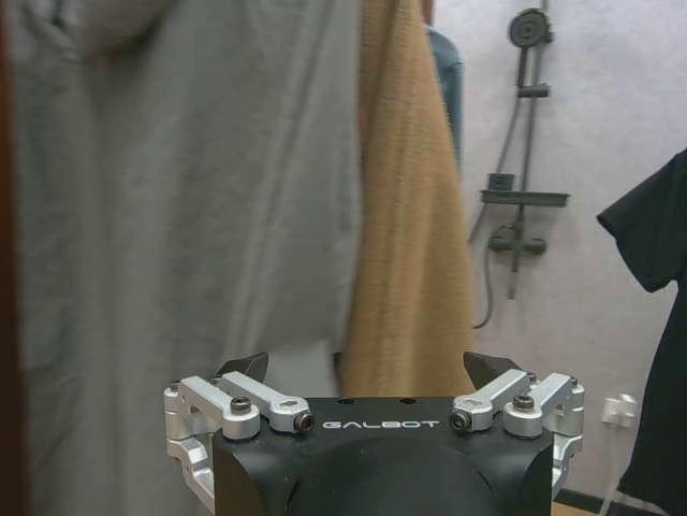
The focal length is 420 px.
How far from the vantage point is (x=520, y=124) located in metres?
1.50

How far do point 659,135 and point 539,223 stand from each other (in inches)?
17.67

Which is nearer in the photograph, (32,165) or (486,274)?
(32,165)

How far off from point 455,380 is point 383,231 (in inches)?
6.89

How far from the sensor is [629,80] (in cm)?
137.8

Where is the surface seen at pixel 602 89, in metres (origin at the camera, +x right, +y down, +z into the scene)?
(0.865, -0.585, 1.406)

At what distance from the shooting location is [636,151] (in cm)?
138.9

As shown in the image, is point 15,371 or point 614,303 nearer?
point 15,371

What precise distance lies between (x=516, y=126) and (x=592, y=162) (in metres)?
0.28

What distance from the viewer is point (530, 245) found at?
58.49 inches

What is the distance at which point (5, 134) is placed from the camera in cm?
24.1

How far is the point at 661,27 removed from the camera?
4.387ft

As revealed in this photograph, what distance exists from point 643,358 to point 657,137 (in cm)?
73.9

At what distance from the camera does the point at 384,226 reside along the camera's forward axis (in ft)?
0.82

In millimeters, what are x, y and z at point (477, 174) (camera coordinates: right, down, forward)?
(490, -332, 1569)

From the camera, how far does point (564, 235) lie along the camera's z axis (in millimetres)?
1485

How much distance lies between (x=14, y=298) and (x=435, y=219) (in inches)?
11.37

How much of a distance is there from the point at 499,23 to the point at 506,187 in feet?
1.98

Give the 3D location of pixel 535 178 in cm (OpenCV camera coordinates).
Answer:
(67.8, -30.4, 150.3)

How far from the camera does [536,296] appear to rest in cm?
153.3

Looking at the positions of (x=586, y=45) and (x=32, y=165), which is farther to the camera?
(x=586, y=45)
